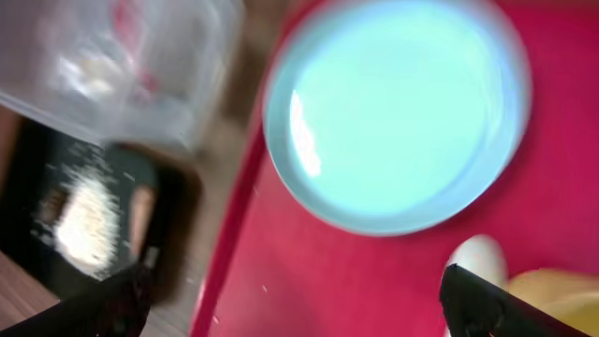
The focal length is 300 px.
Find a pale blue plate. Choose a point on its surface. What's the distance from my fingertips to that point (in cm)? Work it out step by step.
Where the fingertips would meet: at (296, 279), depth ≈ 9.5 cm
Pale blue plate: at (398, 111), depth ≈ 23.9 cm
Ahead = object depth - fingertip depth = 23.9 - 9.5 = 14.4 cm
Right of the fingertips ≈ 8.0 cm
Down from the fingertips ≈ -7.9 cm
Straight-line distance = √(ahead² + right² + down²) = √(14.4² + 8.0² + (-7.9)²) = 18.3 cm
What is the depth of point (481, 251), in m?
0.21
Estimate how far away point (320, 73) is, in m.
0.27
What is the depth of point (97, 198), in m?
0.37
